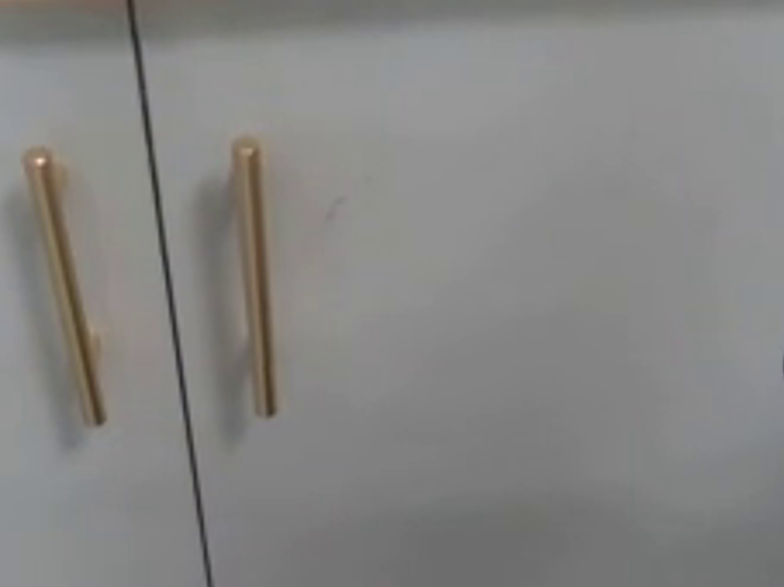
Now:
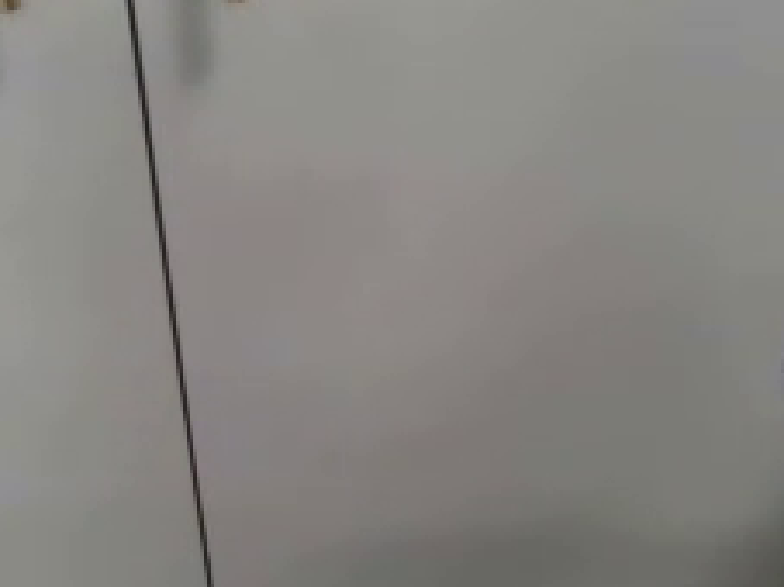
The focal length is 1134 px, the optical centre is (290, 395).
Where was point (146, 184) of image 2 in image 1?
[192, 504]
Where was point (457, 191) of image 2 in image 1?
[434, 503]
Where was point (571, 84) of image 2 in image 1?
[521, 438]
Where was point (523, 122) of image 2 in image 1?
[484, 460]
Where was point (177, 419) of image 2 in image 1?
out of view
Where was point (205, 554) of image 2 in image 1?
out of view
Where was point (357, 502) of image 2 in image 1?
out of view
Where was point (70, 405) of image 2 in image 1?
out of view
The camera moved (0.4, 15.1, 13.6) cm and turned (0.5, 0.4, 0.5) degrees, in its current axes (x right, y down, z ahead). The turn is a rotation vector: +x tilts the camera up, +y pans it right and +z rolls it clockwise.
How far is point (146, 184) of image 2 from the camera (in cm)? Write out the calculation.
Match in image 1: (192, 504)
Lens distortion: small
Corrected for the turn = (192, 504) rotated by (-0.5, -0.4, -0.5) degrees = (185, 515)
Shift in y = 515 - 184 = 331 px
Pixels from centre = 515 - 395 = 120 px
Depth = (focal length * move down - pixels from centre * move ahead) / shift = (1134 * 15.1 - 120 * 13.6) / 331 = (17123.4 - 1632) / 331 = 15491.4 / 331 = 46.8 cm
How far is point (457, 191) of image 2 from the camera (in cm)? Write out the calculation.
Match in image 1: (434, 503)
Lens distortion: small
Corrected for the turn = (434, 503) rotated by (-0.5, -0.4, -0.5) degrees = (427, 512)
Shift in y = 512 - 191 = 321 px
Pixels from centre = 512 - 395 = 117 px
Depth = (focal length * move down - pixels from centre * move ahead) / shift = (1134 * 15.1 - 117 * 13.6) / 321 = (17123.4 - 1591.2) / 321 = 15532.2 / 321 = 48.4 cm
